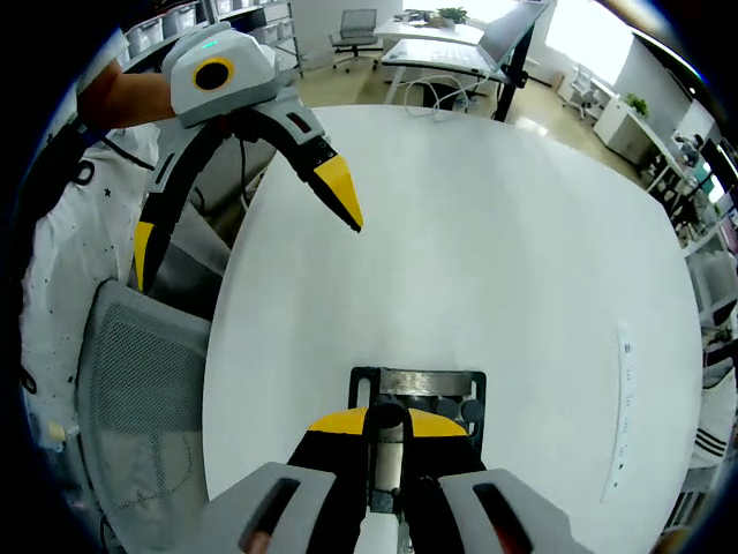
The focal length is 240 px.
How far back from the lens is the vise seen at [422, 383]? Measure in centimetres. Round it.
19
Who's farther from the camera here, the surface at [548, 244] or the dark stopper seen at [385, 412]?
surface at [548, 244]
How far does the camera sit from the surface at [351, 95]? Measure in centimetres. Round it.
166
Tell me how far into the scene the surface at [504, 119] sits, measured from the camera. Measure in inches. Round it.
20
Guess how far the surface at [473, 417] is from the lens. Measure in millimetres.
161
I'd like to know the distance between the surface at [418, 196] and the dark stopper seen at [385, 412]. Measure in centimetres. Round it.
28
